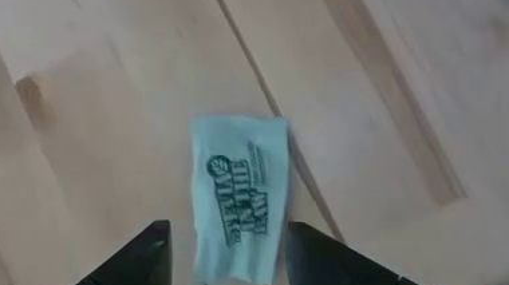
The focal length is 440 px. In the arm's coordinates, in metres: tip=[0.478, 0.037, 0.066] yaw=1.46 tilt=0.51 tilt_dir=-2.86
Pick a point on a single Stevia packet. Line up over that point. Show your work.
Single Stevia packet: pixel (237, 198)
Where the gripper would land: (246, 234)
Offset right in the image ≈ -0.002 m
Offset up in the image ≈ 0.012 m
Image right, in the arm's axes = (cos(yaw), sin(yaw)) = (cos(1.46), sin(1.46)) = (0.111, 0.994)
Image up, in the arm's axes = (-sin(yaw), cos(yaw)) = (-0.994, 0.111)
Move = offset right · image right + offset up · image up = -0.002 · (0.111, 0.994) + 0.012 · (-0.994, 0.111) = (-0.012, -0.001) m
Goal = tip + move = (0.478, 0.037) + (-0.012, -0.001) = (0.466, 0.036) m
Length of the move = √((-0.012)² + (-0.001)²) = 0.012 m
Already lined up (within 0.02 m)? 0.012 < 0.02, so yes
